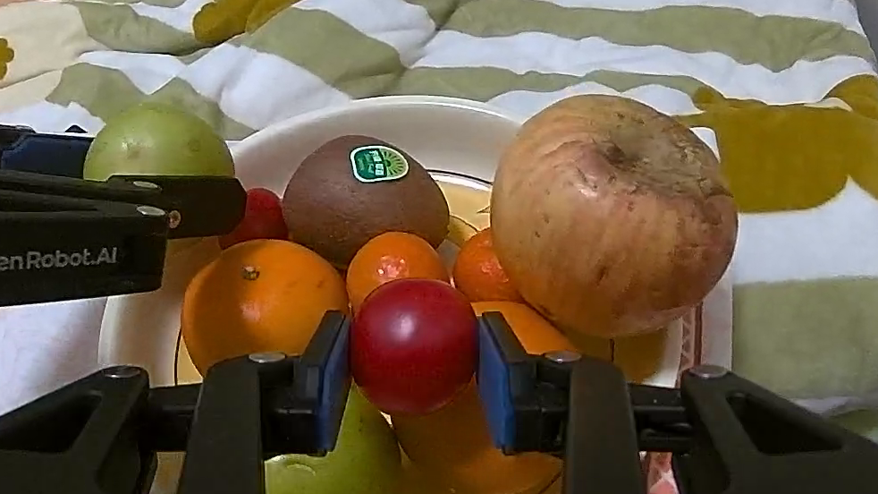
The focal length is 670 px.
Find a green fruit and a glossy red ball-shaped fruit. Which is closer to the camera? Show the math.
Green fruit: pixel (148, 138), depth ~ 20.0 cm
Glossy red ball-shaped fruit: pixel (417, 331), depth ~ 12.9 cm
Depths: 12.9 < 20.0
Closer: glossy red ball-shaped fruit
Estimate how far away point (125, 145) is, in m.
0.198
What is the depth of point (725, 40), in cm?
61.5
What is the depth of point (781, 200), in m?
0.372
